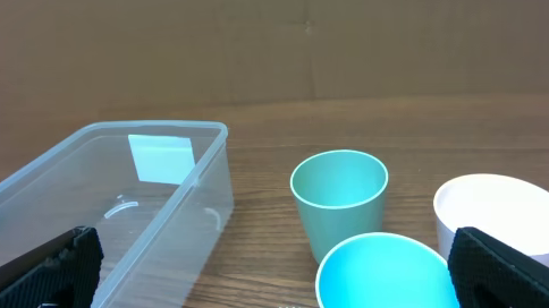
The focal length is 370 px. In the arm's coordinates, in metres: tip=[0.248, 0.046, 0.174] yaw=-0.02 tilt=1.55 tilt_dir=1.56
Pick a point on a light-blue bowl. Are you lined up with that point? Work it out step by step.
Light-blue bowl: at (382, 275)
Where the gripper would land if it went straight down: below the image
Error right in the image ≈ 0.053 m
Error up in the image ≈ 0.098 m
Image right, in the arm's axes = (cos(yaw), sin(yaw)) = (cos(-0.02), sin(-0.02)) = (1.000, -0.020)
Image up, in the arm's axes = (-sin(yaw), cos(yaw)) = (0.020, 1.000)
Move = error right * image right + error up * image up = 0.053 * (1.000, -0.020) + 0.098 * (0.020, 1.000) = (0.055, 0.097) m
Target = tip + move = (0.248, 0.046) + (0.055, 0.097) = (0.303, 0.143) m
Distance to move = sqrt(0.055^2 + 0.097^2) = 0.112 m
Lined up (within 0.02 m)? 0.112 >= 0.02, so no
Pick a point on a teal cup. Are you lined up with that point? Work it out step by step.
Teal cup: at (339, 178)
Where the gripper would land if it went straight down: below the image
Error right in the image ≈ 0.042 m
Error up in the image ≈ 0.202 m
Image right, in the arm's axes = (cos(yaw), sin(yaw)) = (cos(-0.02), sin(-0.02)) = (1.000, -0.020)
Image up, in the arm's axes = (-sin(yaw), cos(yaw)) = (0.020, 1.000)
Move = error right * image right + error up * image up = 0.042 * (1.000, -0.020) + 0.202 * (0.020, 1.000) = (0.046, 0.201) m
Target = tip + move = (0.248, 0.046) + (0.046, 0.201) = (0.294, 0.247) m
Distance to move = sqrt(0.046^2 + 0.201^2) = 0.206 m
Lined up (within 0.02 m)? 0.206 >= 0.02, so no
